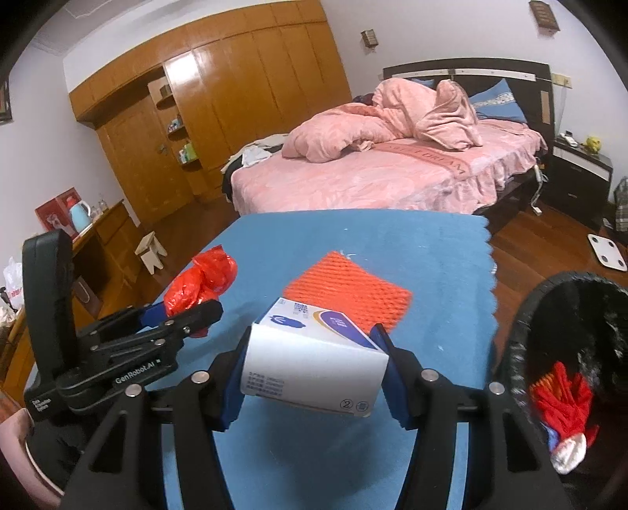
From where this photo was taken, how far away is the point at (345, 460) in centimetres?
15.7
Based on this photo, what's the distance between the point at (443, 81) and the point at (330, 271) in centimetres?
105.8
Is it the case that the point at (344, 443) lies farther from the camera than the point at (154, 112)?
No.
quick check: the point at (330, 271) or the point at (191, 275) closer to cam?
point at (191, 275)
